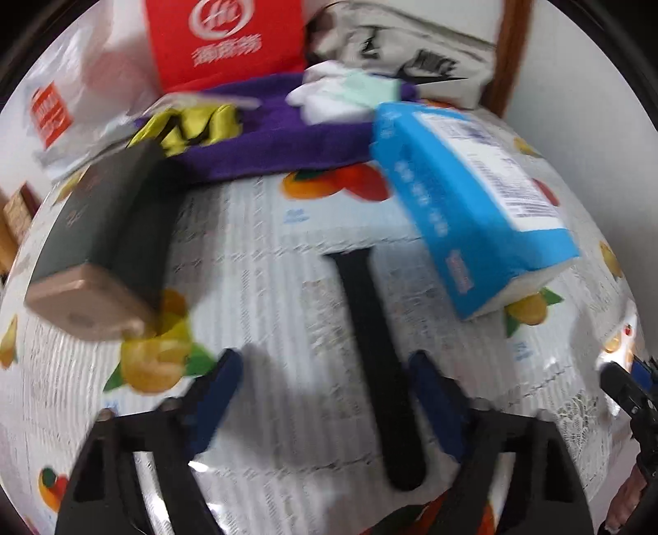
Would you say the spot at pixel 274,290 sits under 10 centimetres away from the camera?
No.
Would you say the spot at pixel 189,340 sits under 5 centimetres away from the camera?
No.
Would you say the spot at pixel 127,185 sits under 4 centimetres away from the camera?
No.
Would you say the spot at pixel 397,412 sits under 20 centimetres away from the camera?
Yes.
